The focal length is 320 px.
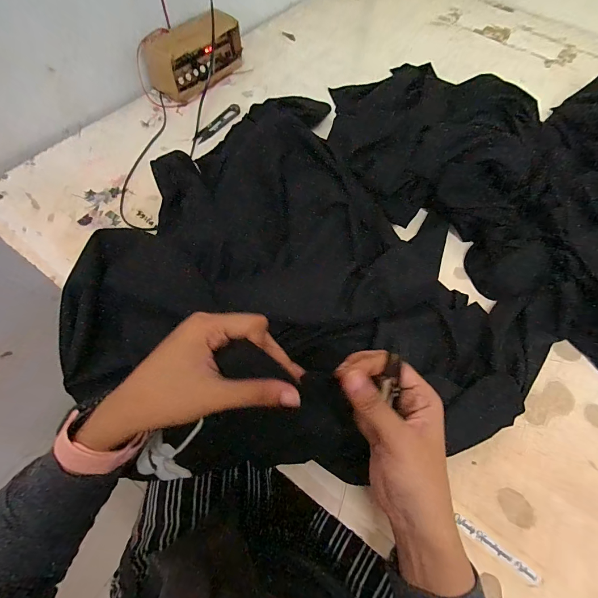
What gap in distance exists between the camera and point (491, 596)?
29.8cm

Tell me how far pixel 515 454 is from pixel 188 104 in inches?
29.26

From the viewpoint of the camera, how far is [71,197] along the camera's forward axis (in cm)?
50.1

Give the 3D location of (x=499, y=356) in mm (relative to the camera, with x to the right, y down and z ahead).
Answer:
(234, 68, 368)

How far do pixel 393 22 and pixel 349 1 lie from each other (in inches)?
5.26

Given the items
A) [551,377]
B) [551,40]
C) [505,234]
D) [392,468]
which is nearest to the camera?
[392,468]

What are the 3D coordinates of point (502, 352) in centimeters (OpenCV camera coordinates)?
(23.9, 6.3, 37.0)

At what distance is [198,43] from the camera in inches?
23.23

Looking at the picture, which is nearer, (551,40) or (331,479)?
(331,479)

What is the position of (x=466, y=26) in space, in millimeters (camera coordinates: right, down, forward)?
(411, -665, 784)

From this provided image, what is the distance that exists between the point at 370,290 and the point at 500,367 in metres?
0.171

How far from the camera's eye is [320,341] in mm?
357

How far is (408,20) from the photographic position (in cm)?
79.1

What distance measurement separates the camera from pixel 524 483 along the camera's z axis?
1.123 feet

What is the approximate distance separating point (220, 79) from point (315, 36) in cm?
28.0

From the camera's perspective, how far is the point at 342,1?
32.35 inches

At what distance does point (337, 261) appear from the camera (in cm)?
39.4

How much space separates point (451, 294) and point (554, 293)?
0.131 m

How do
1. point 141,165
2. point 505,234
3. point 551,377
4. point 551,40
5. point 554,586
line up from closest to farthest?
point 554,586, point 551,377, point 505,234, point 141,165, point 551,40

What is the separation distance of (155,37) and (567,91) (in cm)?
81.7

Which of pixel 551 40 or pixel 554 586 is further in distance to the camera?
pixel 551 40

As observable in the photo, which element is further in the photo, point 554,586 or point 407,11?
point 407,11

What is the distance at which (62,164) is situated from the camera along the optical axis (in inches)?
20.69
